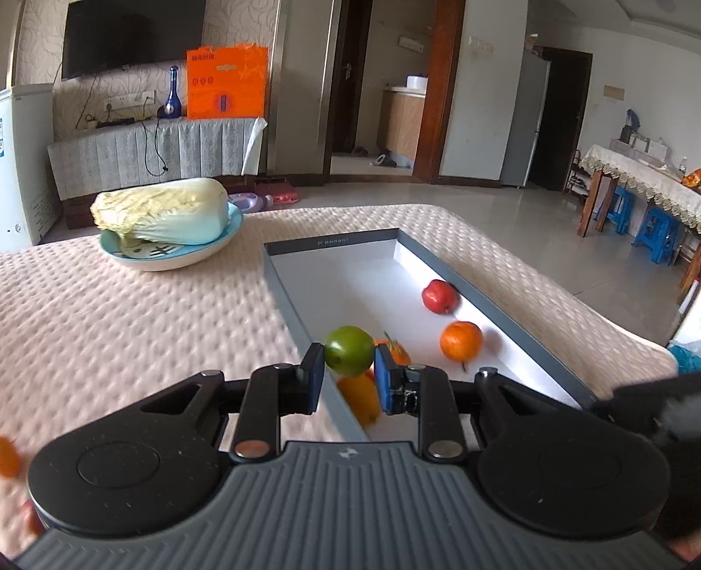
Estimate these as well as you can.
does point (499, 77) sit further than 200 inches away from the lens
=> no
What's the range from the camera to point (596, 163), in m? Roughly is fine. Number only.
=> 1.80
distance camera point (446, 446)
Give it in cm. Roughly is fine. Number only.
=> 6
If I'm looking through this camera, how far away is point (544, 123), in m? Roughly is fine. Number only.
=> 3.09
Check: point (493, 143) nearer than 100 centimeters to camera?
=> no
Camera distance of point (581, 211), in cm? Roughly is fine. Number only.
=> 292
